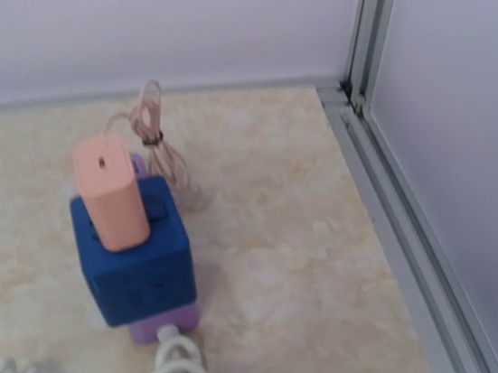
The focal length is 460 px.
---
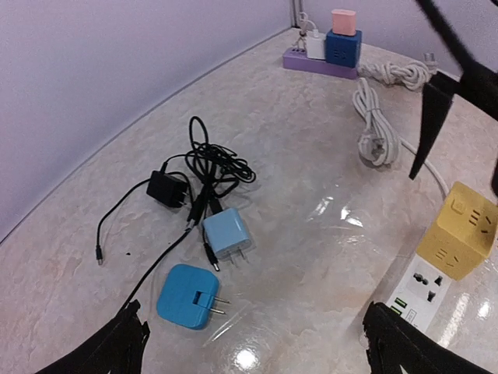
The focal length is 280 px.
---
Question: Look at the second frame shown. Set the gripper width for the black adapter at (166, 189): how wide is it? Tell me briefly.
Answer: My estimate is 3.7 centimeters.

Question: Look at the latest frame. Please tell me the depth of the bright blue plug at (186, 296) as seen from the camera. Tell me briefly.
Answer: 26.4 centimeters.

